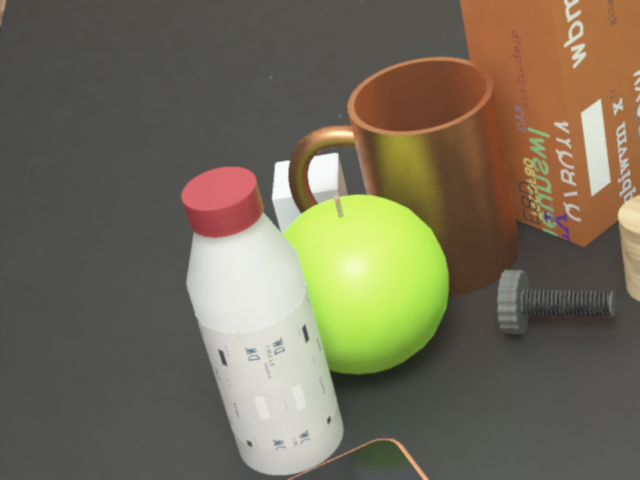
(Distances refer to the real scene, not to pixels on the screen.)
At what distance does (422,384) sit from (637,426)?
3.93 inches

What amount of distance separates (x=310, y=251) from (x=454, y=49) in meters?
0.303

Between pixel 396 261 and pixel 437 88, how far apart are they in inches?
4.71

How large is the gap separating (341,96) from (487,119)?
0.226 meters

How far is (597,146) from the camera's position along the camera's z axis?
736 mm

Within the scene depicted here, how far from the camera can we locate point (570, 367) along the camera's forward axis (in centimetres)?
68.7

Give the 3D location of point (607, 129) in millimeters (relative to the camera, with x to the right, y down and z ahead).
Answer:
(135, -52, 737)

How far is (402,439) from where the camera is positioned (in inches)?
26.45

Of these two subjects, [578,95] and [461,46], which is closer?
[578,95]

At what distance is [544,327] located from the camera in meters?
0.713

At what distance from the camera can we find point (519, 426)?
0.664 metres

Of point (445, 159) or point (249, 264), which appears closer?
point (249, 264)

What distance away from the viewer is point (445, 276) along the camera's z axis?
691mm

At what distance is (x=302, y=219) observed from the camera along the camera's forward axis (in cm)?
69.5

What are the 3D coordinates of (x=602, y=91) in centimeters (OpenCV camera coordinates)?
(13.1, -6.9, 72.5)

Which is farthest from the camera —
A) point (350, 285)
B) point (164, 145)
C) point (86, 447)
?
point (164, 145)

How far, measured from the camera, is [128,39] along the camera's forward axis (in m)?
1.042
